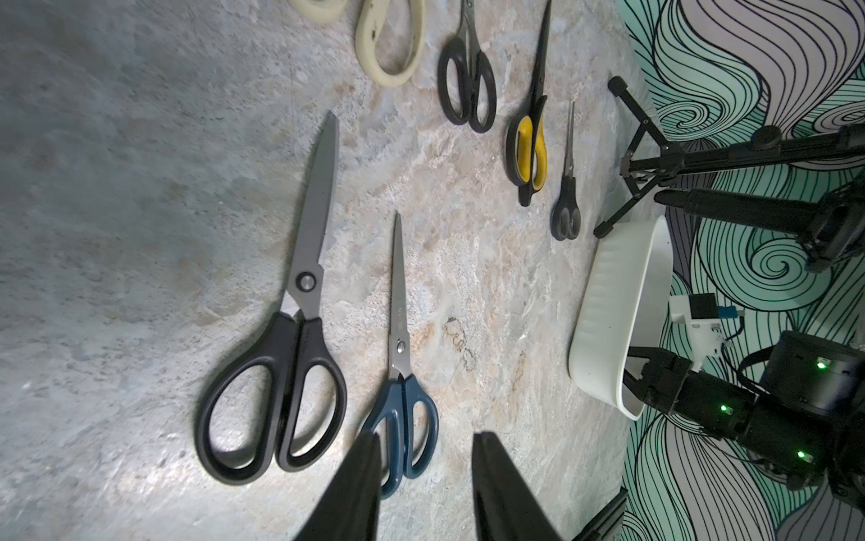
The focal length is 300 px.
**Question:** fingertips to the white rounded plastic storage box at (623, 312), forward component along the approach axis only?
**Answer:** About 24.3 centimeters, forward only.

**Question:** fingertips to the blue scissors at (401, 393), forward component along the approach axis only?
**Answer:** About 8.3 centimeters, forward only.

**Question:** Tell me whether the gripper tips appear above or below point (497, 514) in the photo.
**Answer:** The gripper tips appear above point (497, 514) in the photo.

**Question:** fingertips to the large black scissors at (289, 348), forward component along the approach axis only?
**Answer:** About 5.4 centimeters, forward only.

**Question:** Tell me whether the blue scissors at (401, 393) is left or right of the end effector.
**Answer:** Left!

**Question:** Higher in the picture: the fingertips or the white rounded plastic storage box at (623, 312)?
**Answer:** The white rounded plastic storage box at (623, 312) is higher in the picture.

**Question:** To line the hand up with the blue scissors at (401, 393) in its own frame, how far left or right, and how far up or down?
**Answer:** To center the blue scissors at (401, 393) on the tool axis, the gripper moves 1.7 centimeters to the left and 6.7 centimeters down.

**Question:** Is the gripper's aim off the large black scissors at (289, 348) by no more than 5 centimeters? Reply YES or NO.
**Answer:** NO

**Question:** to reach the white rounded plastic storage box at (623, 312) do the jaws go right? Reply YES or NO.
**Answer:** YES

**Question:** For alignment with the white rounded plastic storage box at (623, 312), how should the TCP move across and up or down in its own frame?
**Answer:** Shift 23.7 centimeters to the right and 11.3 centimeters down.

